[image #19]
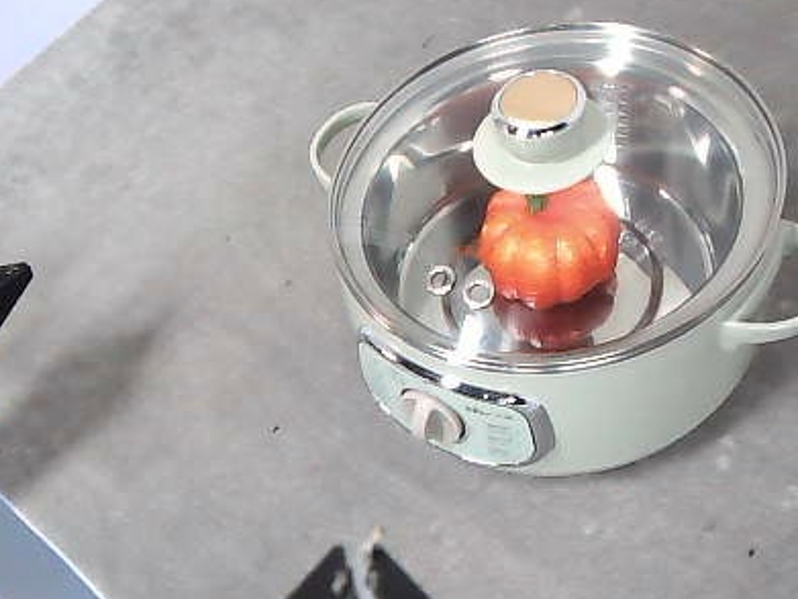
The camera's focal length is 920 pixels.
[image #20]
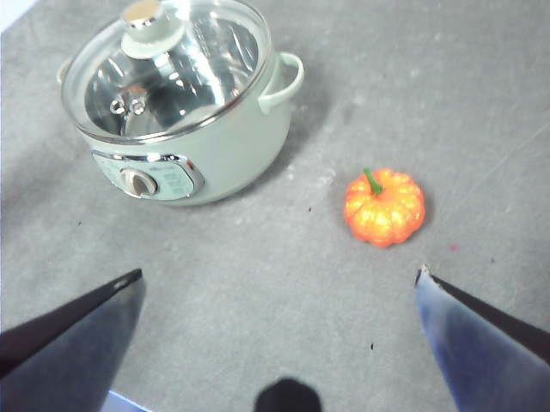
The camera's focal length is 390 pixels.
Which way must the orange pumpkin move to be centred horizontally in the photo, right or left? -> Left.
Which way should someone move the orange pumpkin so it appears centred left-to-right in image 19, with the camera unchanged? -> Left.
